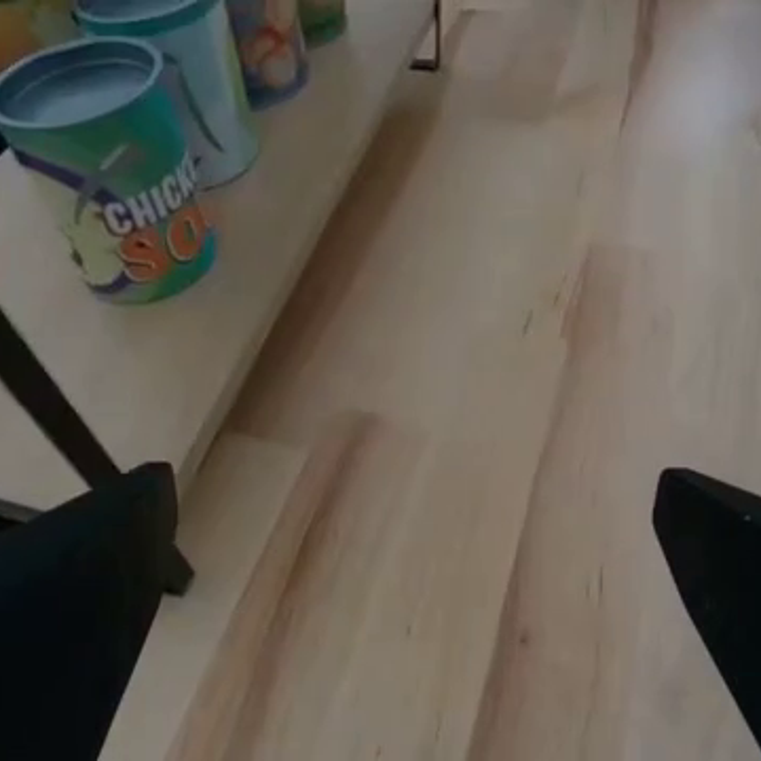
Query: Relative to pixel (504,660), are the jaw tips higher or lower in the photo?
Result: higher
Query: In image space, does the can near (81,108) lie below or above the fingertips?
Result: above
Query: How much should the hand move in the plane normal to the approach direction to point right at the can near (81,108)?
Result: 4.6 inches to the left, 2.6 inches up
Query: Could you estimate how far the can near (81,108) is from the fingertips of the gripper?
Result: 8.6 inches
